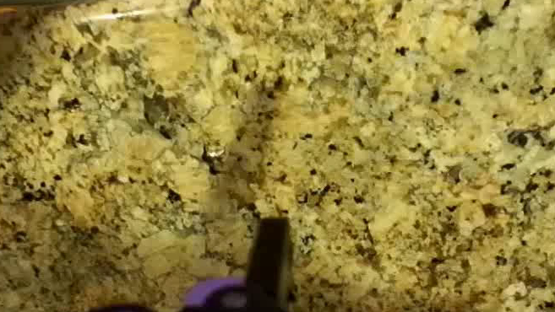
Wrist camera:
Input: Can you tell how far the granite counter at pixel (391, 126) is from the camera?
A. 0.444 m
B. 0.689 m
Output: A
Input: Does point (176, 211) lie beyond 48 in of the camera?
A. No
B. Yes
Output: A
